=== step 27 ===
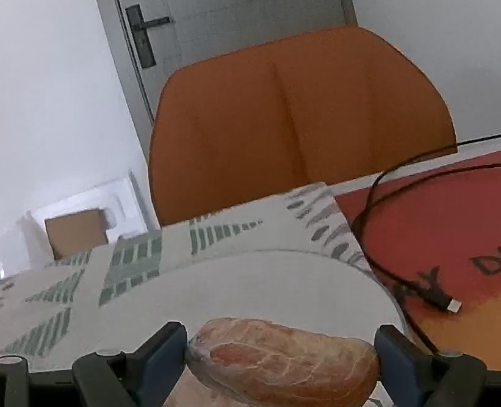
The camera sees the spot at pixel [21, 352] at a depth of thirty-two centimetres.
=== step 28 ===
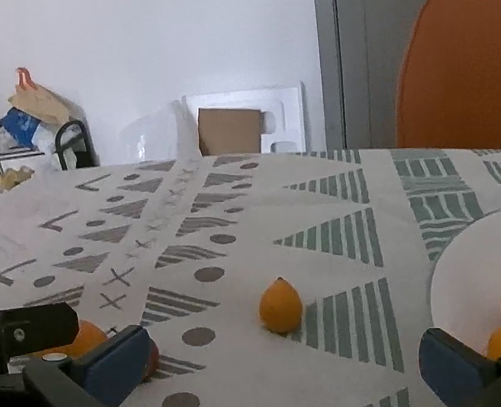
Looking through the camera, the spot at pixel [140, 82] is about one hundred seventy-five centimetres away.
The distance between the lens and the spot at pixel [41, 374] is eight centimetres.
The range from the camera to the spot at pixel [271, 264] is twenty-nine centimetres.
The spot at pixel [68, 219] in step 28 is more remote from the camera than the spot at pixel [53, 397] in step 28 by thirty-four centimetres.
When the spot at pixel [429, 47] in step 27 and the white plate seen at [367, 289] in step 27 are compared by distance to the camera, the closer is the white plate seen at [367, 289] in step 27.
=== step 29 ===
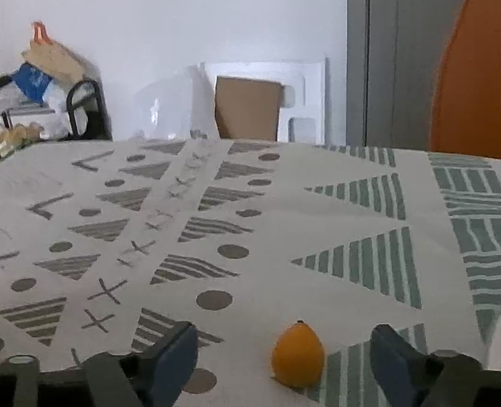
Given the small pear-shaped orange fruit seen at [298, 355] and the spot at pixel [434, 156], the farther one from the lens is the spot at pixel [434, 156].
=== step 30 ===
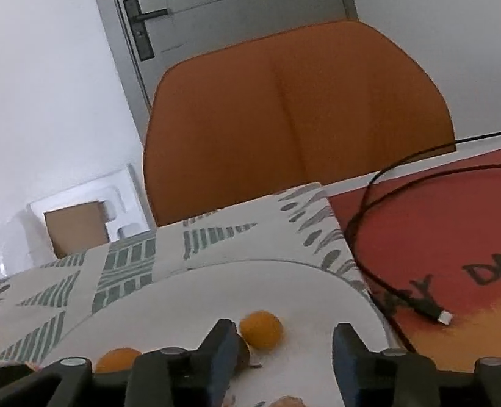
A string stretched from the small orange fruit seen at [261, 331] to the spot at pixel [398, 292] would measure ten centimetres.
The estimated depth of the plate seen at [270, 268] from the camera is twenty-eight centimetres.
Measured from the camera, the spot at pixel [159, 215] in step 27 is sixty-five centimetres away.
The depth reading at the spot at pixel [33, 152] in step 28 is one hundred seventy-four centimetres.
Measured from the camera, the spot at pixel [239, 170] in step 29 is thirty-eight centimetres away.
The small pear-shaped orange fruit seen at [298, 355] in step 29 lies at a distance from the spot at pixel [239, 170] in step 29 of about twenty-two centimetres.
